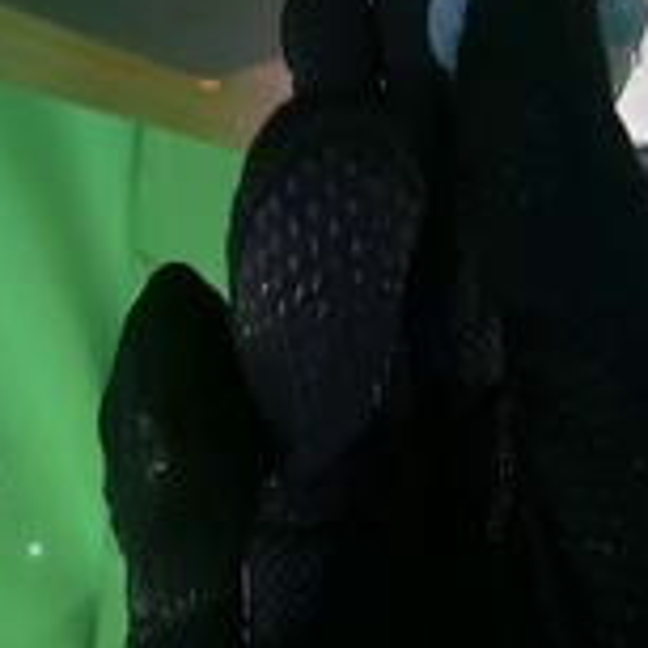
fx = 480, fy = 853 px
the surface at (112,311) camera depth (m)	1.144
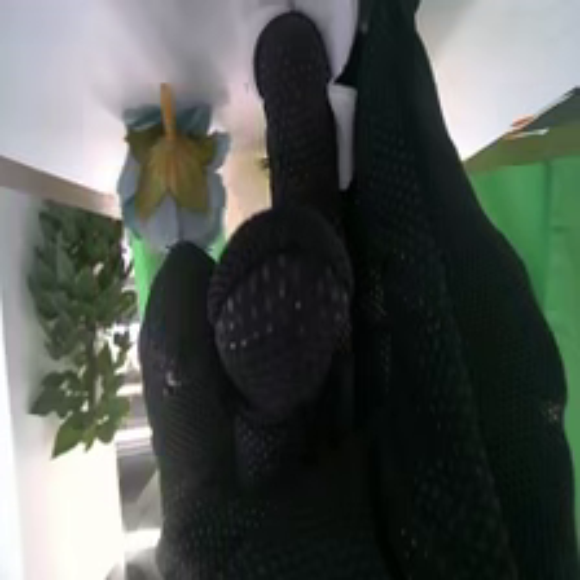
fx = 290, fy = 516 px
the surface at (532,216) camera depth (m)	1.101
